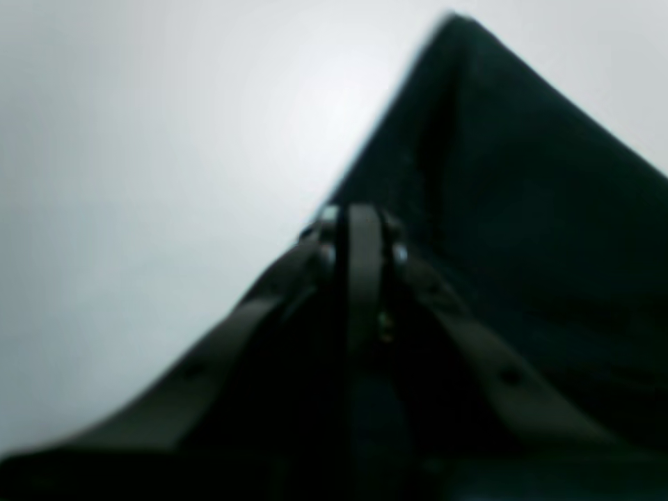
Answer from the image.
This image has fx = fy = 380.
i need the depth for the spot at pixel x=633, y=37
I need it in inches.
roughly 7.0 in
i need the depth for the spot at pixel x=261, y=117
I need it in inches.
roughly 6.0 in
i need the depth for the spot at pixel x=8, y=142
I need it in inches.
roughly 5.4 in
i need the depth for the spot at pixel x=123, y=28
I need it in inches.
roughly 5.8 in
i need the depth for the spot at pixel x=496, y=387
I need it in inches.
roughly 2.4 in
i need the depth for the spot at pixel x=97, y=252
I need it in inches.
roughly 5.5 in
